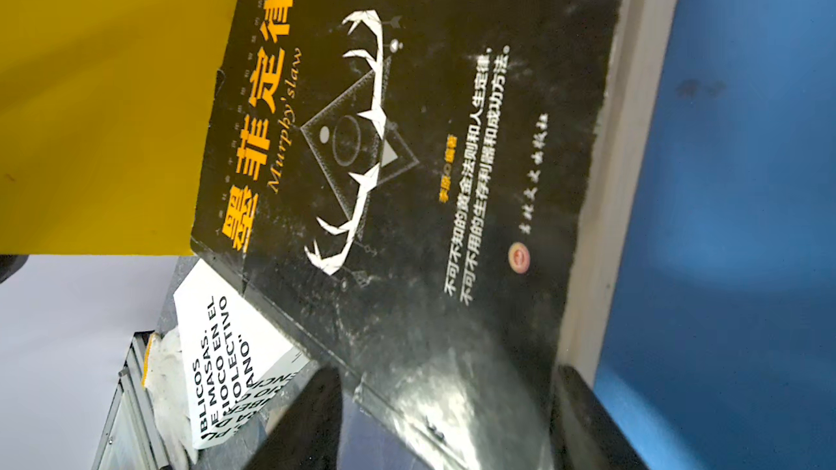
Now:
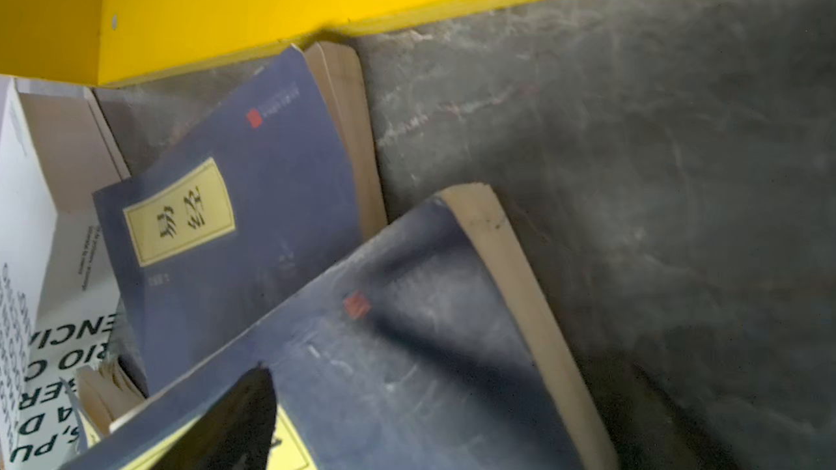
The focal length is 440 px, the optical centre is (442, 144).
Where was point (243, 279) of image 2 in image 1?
out of view
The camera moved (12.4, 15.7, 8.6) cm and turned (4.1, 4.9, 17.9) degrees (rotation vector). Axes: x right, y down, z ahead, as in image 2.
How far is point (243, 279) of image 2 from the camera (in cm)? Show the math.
Same point in image 1: out of view, so can't triangulate
Estimated depth ≈ 17.7 cm
